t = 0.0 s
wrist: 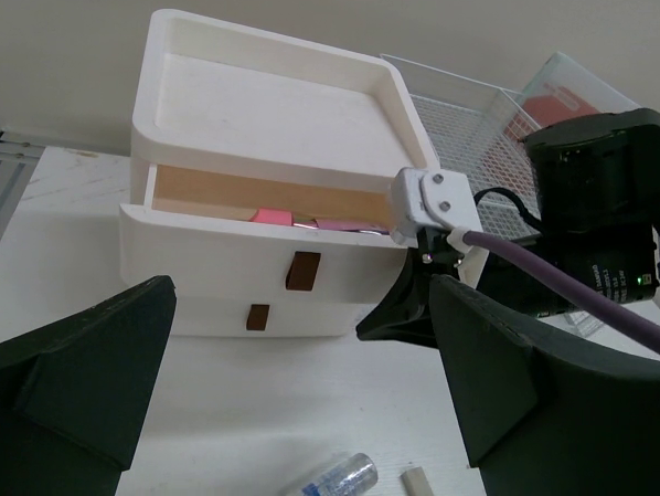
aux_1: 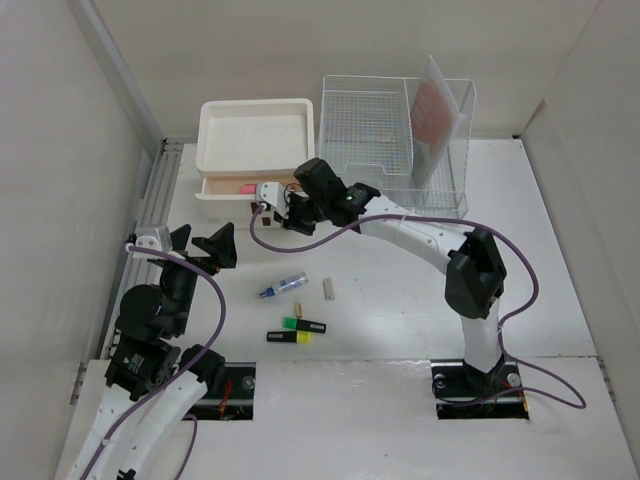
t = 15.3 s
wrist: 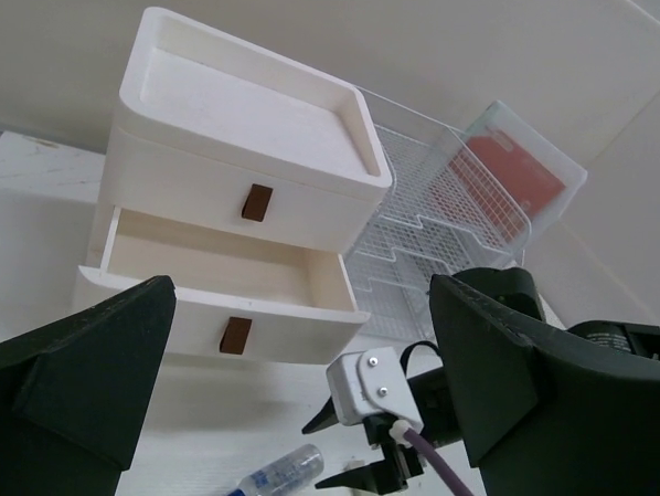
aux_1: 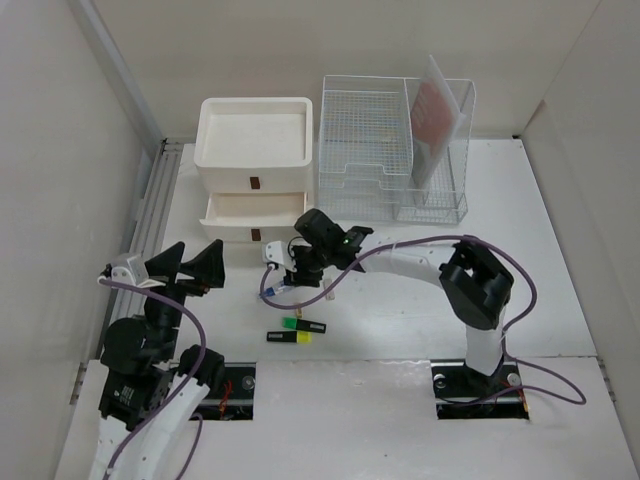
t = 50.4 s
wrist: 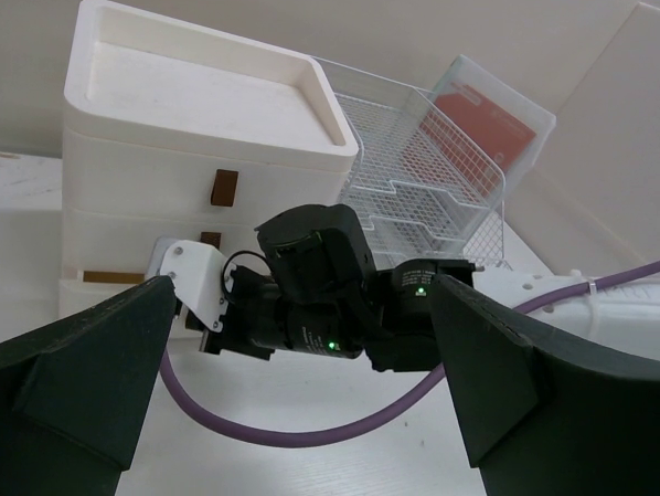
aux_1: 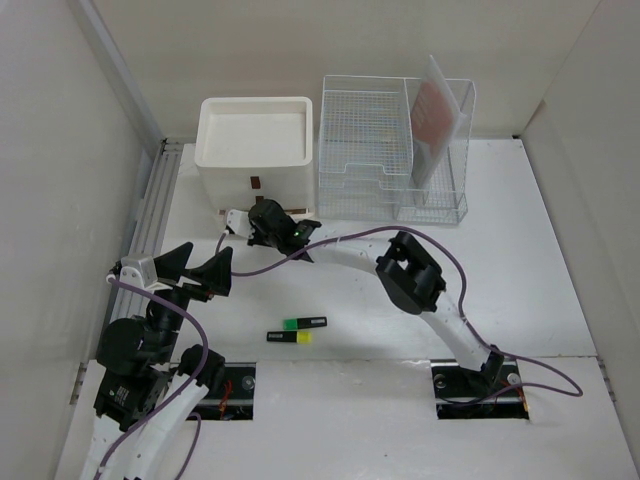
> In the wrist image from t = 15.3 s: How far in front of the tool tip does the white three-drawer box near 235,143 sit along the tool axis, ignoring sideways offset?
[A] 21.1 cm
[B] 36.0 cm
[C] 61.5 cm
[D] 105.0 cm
A
